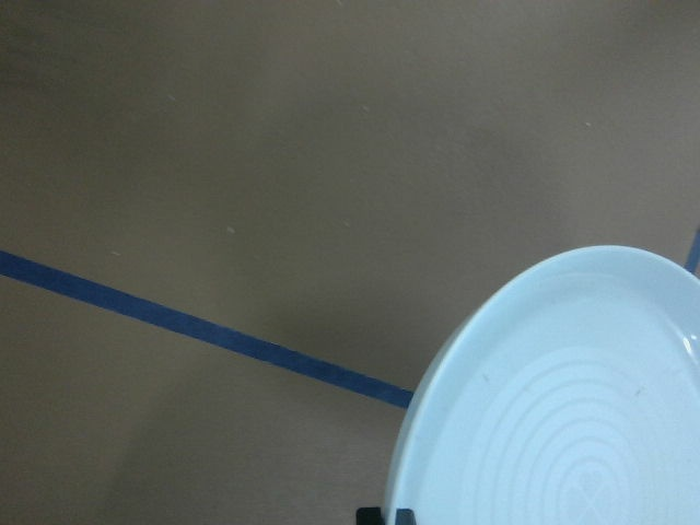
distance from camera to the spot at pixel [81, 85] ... 22.5 cm
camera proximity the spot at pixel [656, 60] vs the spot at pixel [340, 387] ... the spot at pixel [340, 387]
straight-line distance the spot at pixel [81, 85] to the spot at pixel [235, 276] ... 10.8 cm
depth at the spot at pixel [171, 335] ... 24.1 cm
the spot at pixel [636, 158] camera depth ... 30.8 cm
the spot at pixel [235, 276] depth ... 24.8 cm
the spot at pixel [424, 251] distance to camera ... 27.4 cm
